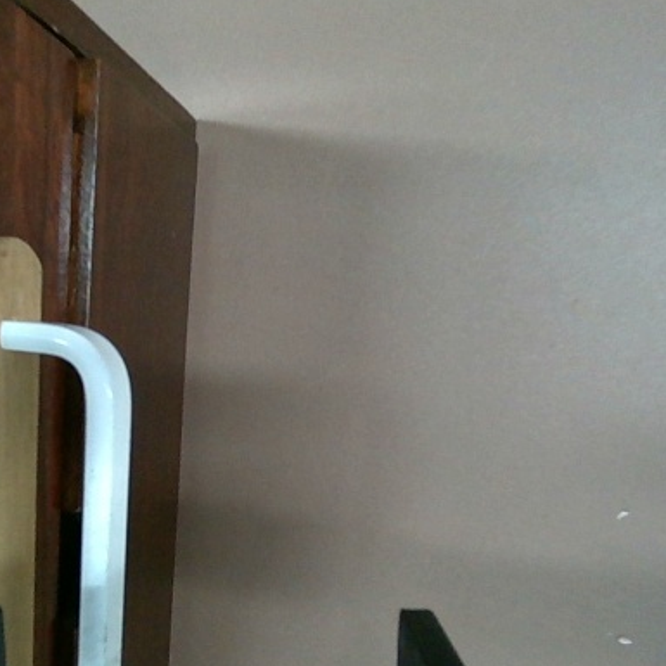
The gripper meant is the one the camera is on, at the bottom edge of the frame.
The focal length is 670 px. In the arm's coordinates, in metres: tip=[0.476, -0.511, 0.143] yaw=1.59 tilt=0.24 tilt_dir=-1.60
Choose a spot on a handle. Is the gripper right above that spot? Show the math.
Handle: pixel (104, 538)
Going straight down, the gripper lands at: (299, 498)
Error right in the picture ≈ -0.024 m
Error up in the picture ≈ 0.025 m (measured in the arm's xy plane; from this camera angle, the point appears below the landing spot)
Picture right, in the arm's axes = (cos(yaw), sin(yaw)) = (cos(1.59), sin(1.59)) = (-0.019, 1.000)
Picture up, in the arm's axes = (-sin(yaw), cos(yaw)) = (-1.000, -0.019)
Move = error right × picture right + error up × picture up = -0.024 × (-0.019, 1.000) + 0.025 × (-1.000, -0.019) = (-0.025, -0.024) m
New position = tip + move = (0.476, -0.511) + (-0.025, -0.024) = (0.451, -0.535) m
Length of the move = √((-0.025)² + (-0.024)²) = 0.035 m
Lined up (within 0.02 m)? 0.035 ≥ 0.02, so no
